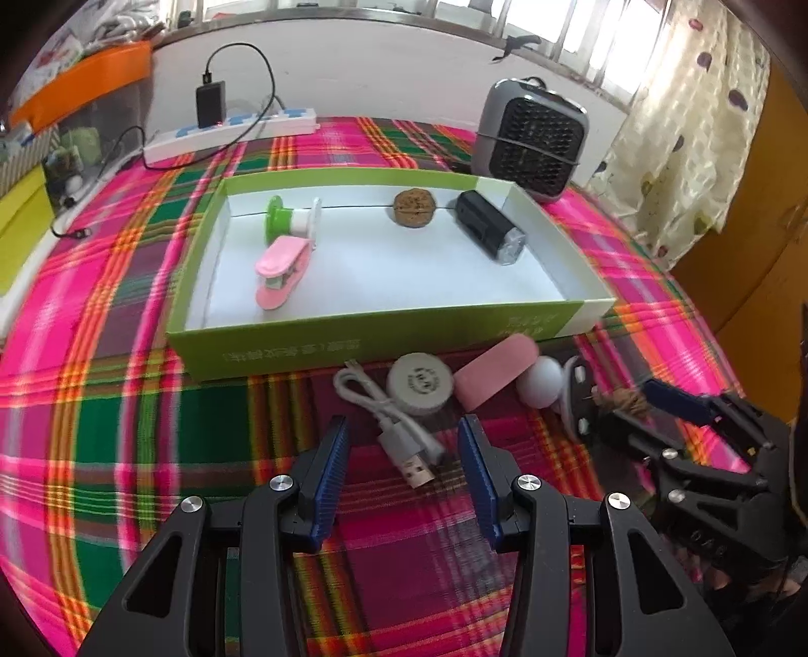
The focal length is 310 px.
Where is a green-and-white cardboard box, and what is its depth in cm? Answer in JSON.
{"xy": [353, 343], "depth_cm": 12.8}
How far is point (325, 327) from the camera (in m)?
0.12
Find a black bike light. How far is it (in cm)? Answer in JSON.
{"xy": [490, 232], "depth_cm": 20.4}
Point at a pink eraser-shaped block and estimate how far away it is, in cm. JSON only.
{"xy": [492, 376], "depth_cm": 13.0}
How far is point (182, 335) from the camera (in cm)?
9.6
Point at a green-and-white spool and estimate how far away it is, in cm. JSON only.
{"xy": [290, 220], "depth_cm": 16.5}
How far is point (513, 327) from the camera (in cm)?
15.1
